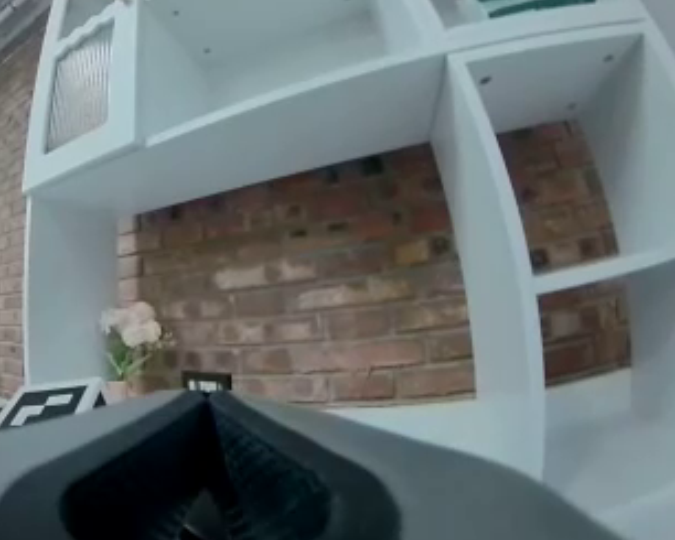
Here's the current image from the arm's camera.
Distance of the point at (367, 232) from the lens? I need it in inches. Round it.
26 inches
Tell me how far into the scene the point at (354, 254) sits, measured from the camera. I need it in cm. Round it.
67 centimeters
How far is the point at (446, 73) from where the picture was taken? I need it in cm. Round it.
38 centimeters
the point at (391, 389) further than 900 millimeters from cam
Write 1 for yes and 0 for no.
0
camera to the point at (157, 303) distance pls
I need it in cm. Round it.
72 centimeters
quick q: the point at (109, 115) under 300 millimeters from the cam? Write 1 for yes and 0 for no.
0
